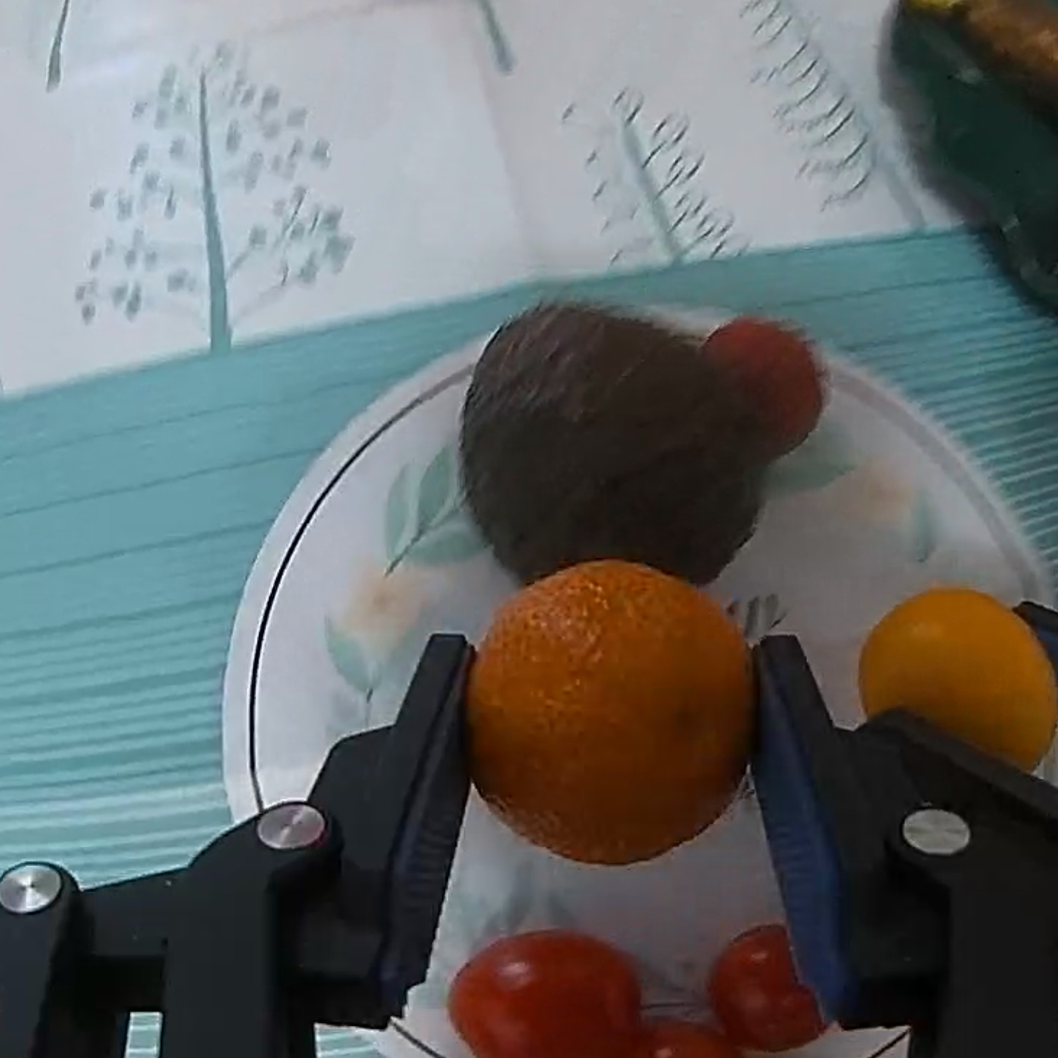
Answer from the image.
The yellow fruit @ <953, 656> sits 123 mm from the camera.
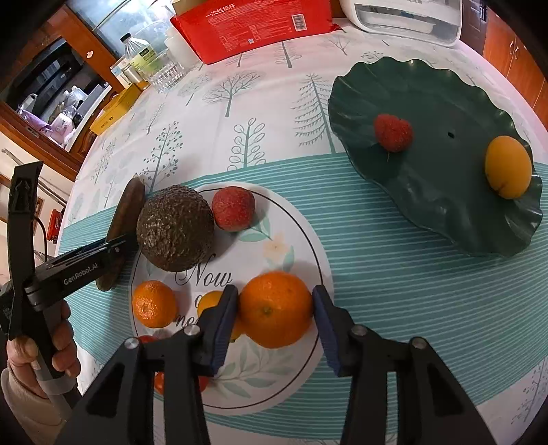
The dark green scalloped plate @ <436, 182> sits 121 mm from the camera.
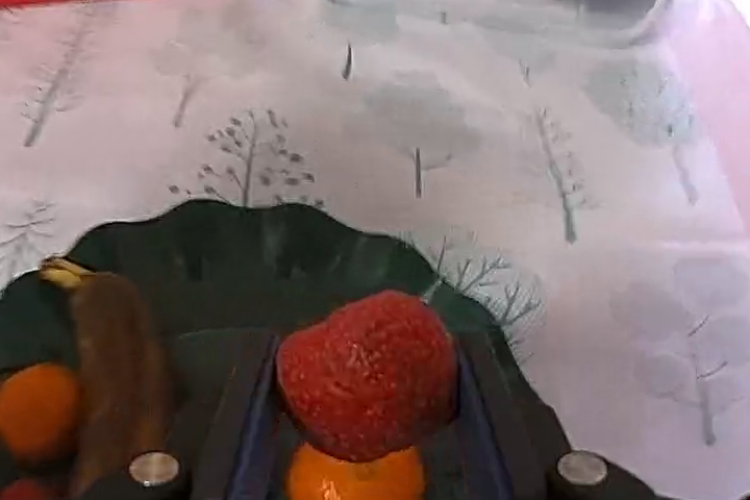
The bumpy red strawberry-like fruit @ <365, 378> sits 99 mm from the camera.
